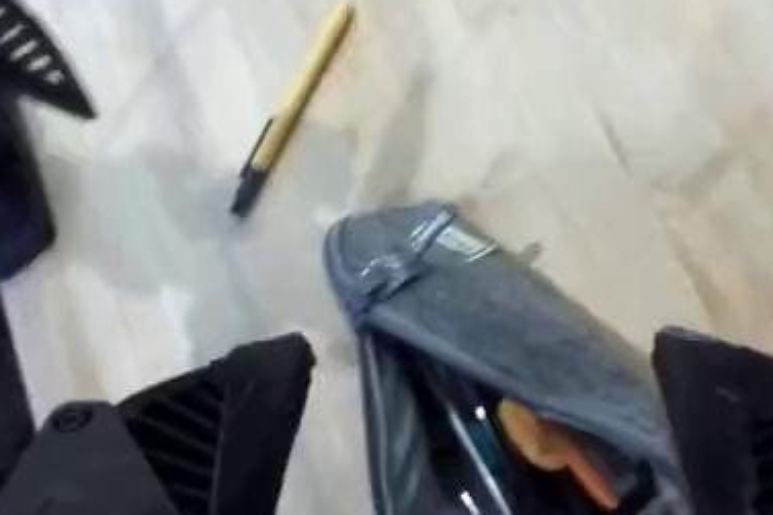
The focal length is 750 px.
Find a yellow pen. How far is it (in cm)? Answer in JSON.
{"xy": [292, 107], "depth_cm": 45.7}
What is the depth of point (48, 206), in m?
0.549
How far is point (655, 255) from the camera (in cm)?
36.5
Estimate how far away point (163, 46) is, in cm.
51.4
